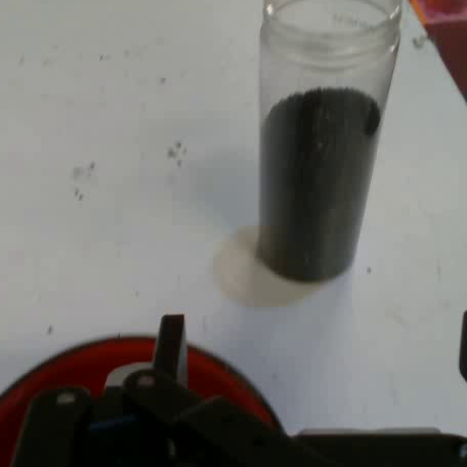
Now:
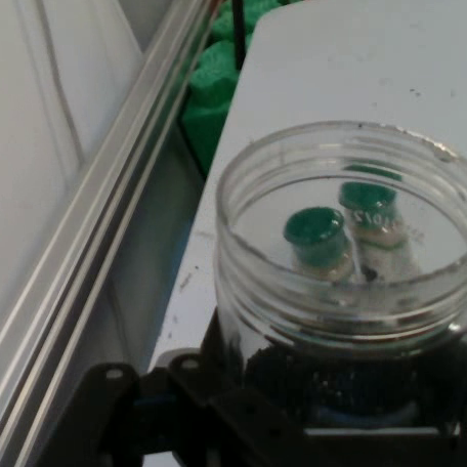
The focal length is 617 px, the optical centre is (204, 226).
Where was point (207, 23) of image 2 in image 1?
out of view
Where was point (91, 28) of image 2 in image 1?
out of view
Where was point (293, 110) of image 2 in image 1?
out of view
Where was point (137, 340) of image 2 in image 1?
out of view
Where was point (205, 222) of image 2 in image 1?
out of view
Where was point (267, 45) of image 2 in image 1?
out of view
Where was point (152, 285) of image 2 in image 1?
out of view
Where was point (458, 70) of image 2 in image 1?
[33, 38]
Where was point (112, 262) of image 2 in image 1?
out of view
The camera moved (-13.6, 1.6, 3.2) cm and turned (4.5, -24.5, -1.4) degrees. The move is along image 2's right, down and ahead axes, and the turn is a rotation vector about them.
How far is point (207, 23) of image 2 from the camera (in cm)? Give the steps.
In image 1: out of view, so can't triangulate
Depth by eye ≈ 103.3 cm
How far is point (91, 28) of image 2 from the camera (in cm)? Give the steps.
In image 1: out of view, so can't triangulate
Depth by eye ≈ 84.6 cm
